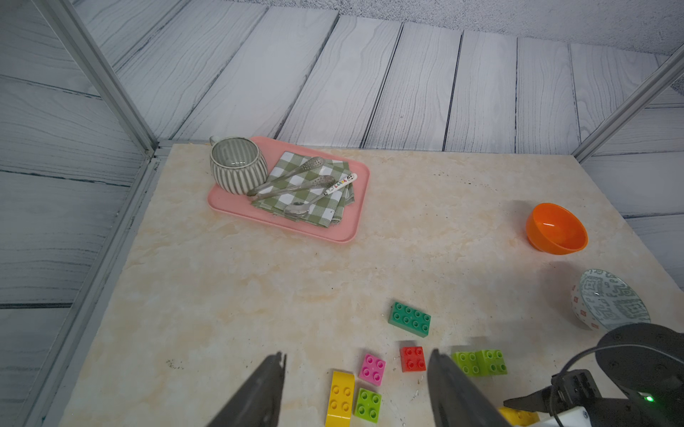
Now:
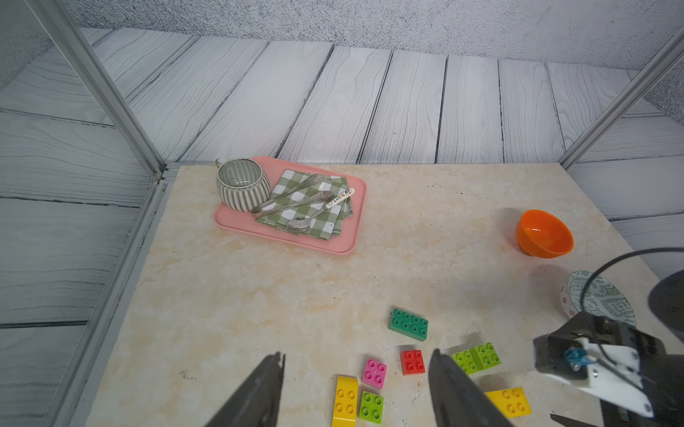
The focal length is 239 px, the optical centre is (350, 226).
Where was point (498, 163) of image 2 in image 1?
[509, 154]
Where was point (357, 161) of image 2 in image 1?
[361, 146]
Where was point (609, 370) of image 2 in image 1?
moved
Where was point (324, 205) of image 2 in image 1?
[324, 190]
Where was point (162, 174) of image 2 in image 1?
[155, 152]
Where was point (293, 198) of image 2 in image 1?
[291, 181]
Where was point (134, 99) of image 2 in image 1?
[122, 67]
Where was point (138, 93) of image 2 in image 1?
[126, 61]
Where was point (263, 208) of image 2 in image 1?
[259, 191]
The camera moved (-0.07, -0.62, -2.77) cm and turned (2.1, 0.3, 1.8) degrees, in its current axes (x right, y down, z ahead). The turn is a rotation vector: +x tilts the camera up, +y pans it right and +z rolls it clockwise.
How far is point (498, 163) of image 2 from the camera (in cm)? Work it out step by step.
In image 1: (509, 154)
Lens distortion: small
Corrected for the turn = (509, 154) rotated by (-2.1, -0.3, -1.8) degrees = (503, 159)
Shift in x = 503 - 498 = 5 px, too small to triangulate
Estimated depth: about 70.5 cm
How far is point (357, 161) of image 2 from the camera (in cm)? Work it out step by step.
In image 1: (361, 146)
Lens distortion: small
Corrected for the turn = (361, 146) rotated by (-2.1, -0.3, -1.8) degrees = (357, 155)
Shift in y = 155 - 161 = -6 px, too small to triangulate
Estimated depth: about 64.2 cm
